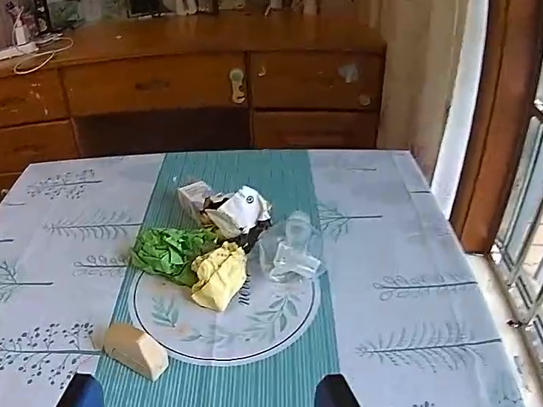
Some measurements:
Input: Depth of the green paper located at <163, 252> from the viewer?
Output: 49.4 cm
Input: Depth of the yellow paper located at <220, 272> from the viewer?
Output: 46.1 cm
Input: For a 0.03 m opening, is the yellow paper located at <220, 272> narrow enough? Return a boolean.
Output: False
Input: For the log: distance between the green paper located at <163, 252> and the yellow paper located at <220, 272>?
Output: 7.3 cm
